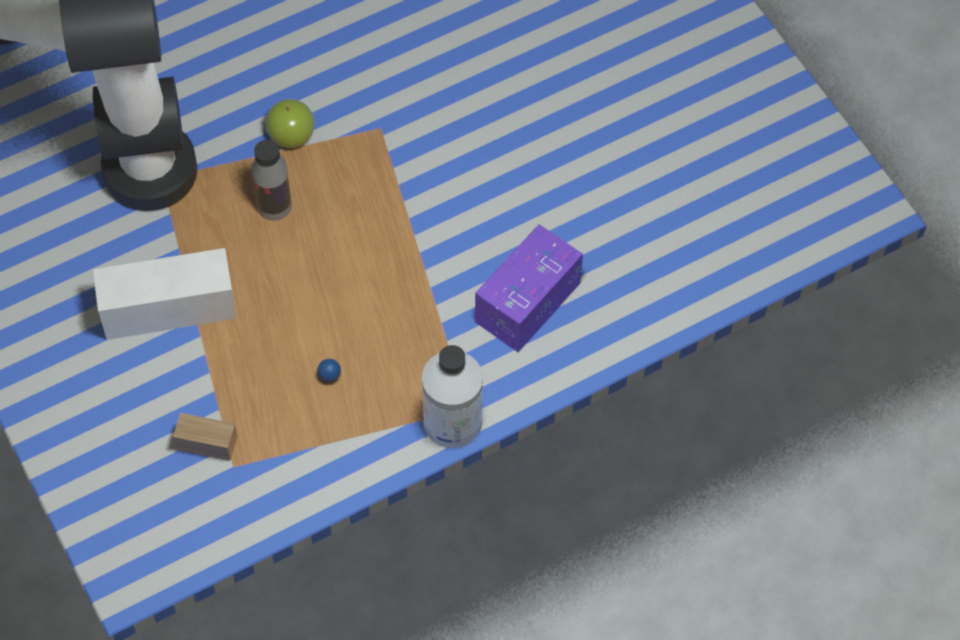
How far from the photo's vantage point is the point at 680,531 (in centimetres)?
323.7

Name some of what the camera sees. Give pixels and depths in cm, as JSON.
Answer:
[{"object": "block", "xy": [164, 294], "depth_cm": 258.4}, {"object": "box", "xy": [528, 288], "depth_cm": 258.9}]

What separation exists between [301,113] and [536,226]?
0.338 m

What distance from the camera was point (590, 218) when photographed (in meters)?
2.722

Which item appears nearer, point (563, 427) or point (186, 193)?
point (186, 193)

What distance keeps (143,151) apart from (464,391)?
506 mm

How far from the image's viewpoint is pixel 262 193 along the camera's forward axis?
266.6 cm

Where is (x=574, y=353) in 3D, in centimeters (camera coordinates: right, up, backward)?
(11.3, -4.0, -263.0)

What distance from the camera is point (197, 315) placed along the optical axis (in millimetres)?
2625

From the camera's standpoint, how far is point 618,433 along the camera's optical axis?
10.871 ft

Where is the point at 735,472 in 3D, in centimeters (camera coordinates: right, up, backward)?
(38.2, -22.8, -328.4)

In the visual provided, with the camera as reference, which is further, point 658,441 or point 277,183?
point 658,441

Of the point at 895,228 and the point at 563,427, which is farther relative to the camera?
the point at 563,427

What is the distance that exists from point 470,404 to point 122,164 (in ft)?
1.832

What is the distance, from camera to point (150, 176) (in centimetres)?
269.5

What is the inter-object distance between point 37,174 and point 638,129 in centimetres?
75.8

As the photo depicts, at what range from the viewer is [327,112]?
9.173 feet

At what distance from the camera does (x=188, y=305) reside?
2601mm
